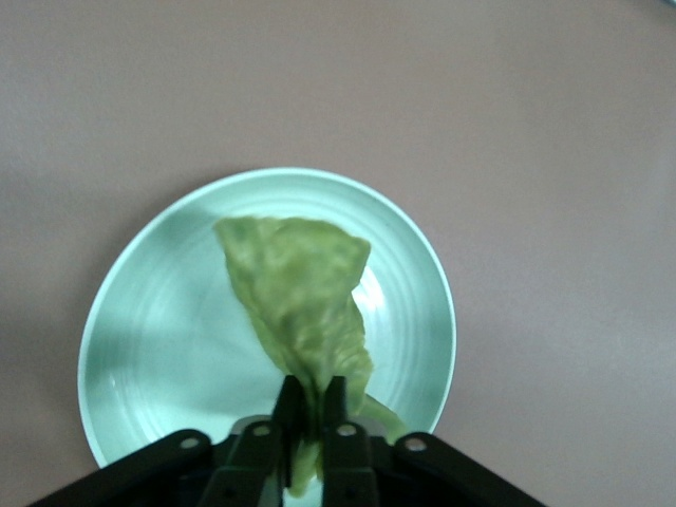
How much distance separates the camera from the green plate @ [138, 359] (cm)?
20.1 centimeters.
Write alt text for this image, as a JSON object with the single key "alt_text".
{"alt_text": "A black gripper holding a green leaf over a round mint-green plate on a plain greyish-brown surface."}
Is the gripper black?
Yes, it's mostly black.
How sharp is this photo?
It is somewhat soft and blurry, especially around the gripper.
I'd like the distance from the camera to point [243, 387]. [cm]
22.2 centimeters.
